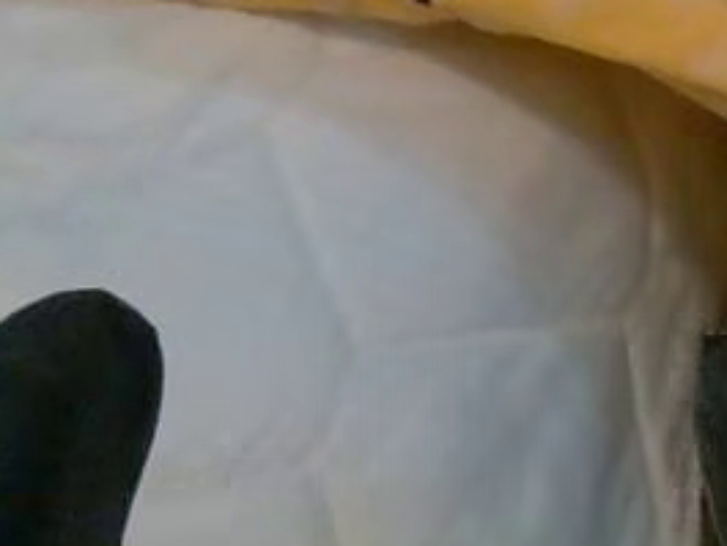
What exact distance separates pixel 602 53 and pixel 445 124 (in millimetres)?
60

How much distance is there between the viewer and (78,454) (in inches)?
3.04

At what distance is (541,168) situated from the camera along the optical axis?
353 mm

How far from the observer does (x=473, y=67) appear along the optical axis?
36.6cm

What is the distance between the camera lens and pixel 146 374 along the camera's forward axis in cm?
9.7

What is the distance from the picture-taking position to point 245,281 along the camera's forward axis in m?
0.326

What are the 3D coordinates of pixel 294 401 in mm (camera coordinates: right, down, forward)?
(-19, 36, 306)

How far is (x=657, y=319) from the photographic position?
0.365m

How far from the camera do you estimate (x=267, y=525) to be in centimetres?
28.8

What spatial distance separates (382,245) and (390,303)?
0.019m

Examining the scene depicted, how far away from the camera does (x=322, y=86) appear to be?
14.32 inches

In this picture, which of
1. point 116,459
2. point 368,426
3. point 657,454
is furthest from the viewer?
point 657,454

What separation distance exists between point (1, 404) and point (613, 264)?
0.971 feet

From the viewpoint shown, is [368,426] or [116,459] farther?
[368,426]

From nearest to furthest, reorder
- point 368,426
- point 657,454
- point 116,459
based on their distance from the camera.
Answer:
point 116,459 < point 368,426 < point 657,454

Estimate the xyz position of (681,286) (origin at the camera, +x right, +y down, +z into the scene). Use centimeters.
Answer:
(10.7, 0.5, 38.0)

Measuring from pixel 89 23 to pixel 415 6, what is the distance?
0.124m

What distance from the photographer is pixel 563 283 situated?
34.1cm

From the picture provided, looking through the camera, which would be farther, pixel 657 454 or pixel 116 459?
pixel 657 454

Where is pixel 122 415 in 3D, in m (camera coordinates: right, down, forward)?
(-0.019, 0.012, 0.089)

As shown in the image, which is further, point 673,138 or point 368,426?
point 673,138

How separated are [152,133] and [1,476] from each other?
301 millimetres

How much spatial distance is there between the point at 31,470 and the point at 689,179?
345 millimetres
